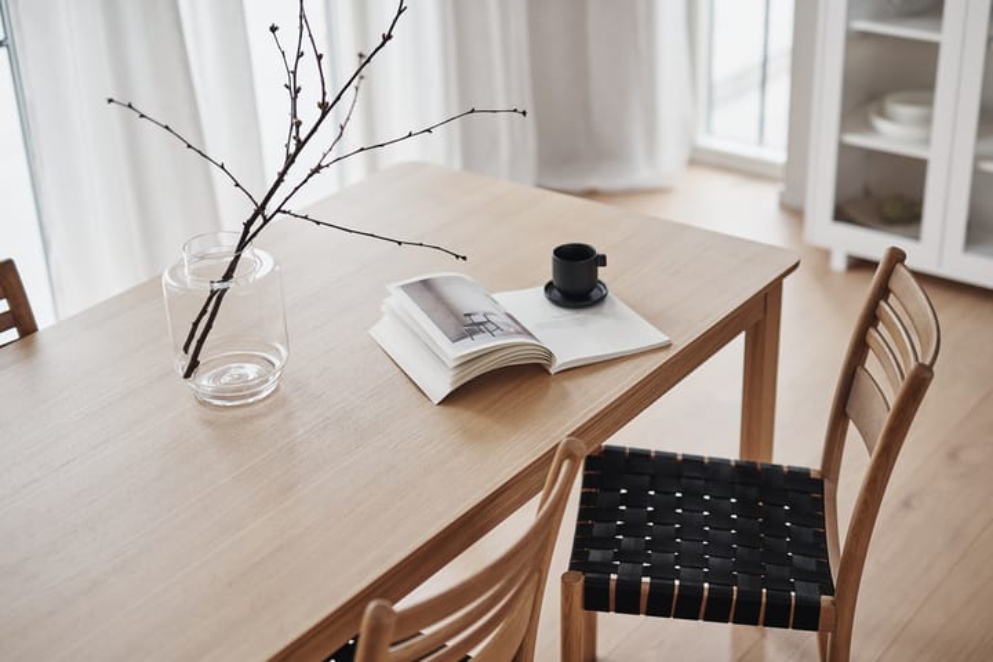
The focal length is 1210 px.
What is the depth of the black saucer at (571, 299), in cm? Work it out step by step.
Edges: (544, 294), (607, 294)
True span ≈ 10.3 cm
Span in pixels = 607 − 544 = 63 px
Distance = focal length × true span / span in pixels = 1210 × 10.3 / 63 = 197.8 cm
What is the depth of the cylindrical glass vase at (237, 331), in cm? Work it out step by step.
Edges: (225, 231), (225, 406)
True span ≈ 25.7 cm
Span in pixels = 406 − 231 = 175 px
Distance = focal length × true span / span in pixels = 1210 × 25.7 / 175 = 177.7 cm
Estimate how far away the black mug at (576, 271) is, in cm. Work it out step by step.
Edges: (579, 242), (579, 300)
True span ≈ 9.3 cm
Span in pixels = 300 − 242 = 58 px
Distance = focal length × true span / span in pixels = 1210 × 9.3 / 58 = 194.0 cm
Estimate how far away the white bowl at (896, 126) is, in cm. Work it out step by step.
Edges: (868, 113), (928, 138)
True span ≈ 18.0 cm
Span in pixels = √((928 − 868)² + (138 − 113)²) = 65 px
Distance = focal length × true span / span in pixels = 1210 × 18.0 / 65 = 335.1 cm
